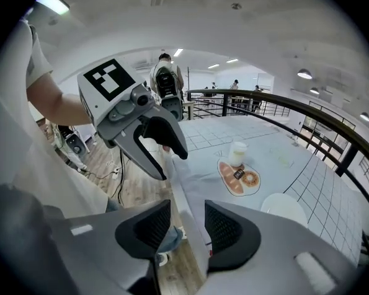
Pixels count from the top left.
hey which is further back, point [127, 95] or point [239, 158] Farther: point [239, 158]
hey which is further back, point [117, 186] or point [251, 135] Farther: point [117, 186]
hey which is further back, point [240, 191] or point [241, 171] Farther: point [241, 171]
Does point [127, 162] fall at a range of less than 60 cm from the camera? no
